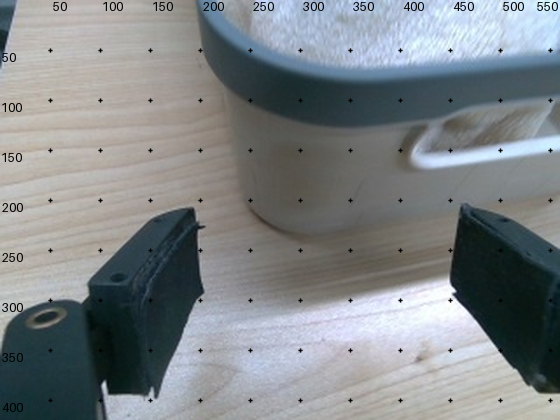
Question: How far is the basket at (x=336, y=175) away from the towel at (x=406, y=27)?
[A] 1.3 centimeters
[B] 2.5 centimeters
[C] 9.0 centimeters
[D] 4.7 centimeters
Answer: [D]

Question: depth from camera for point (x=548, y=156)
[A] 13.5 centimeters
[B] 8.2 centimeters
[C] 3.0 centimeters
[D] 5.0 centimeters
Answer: [A]

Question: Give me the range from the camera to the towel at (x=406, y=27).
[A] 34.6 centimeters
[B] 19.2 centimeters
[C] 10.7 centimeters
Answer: [C]

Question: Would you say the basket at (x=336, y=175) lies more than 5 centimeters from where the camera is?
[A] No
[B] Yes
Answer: [B]

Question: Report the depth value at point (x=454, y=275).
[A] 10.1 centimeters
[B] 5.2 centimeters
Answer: [A]

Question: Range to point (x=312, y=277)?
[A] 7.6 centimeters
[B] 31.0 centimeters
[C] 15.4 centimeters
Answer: [C]

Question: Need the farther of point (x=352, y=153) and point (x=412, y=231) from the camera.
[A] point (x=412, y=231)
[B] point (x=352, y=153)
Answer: [A]

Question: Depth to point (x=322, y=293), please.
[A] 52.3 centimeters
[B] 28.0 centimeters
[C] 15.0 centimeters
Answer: [C]

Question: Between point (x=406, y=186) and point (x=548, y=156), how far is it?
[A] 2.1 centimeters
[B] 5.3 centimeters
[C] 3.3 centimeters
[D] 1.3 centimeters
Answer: [B]

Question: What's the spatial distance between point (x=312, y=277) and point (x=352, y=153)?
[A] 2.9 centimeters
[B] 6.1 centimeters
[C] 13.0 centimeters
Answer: [B]

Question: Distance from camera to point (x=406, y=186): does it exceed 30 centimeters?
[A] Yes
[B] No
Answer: [B]

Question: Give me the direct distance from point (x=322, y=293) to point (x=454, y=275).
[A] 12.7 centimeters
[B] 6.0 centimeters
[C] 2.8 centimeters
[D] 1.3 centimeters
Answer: [B]

